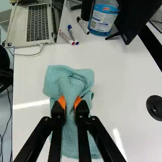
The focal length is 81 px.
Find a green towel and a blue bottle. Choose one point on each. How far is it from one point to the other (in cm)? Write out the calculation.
Green towel: at (69, 79), depth ~ 15.7 cm
Blue bottle: at (103, 20), depth ~ 32.6 cm
Difference across the image ~ 28.7 cm
Depth difference = 32.6 - 15.7 = 16.9 cm
Total distance = sqrt(difference across the image**2 + depth difference**2) = sqrt(28.7**2 + 16.9**2) = 33.3 cm
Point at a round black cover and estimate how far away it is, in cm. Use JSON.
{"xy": [158, 107], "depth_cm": 27.8}
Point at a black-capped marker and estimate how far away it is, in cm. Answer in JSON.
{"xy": [82, 25], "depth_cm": 39.7}
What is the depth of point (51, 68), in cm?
17.2
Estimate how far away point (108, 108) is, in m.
0.277
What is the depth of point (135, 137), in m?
0.247
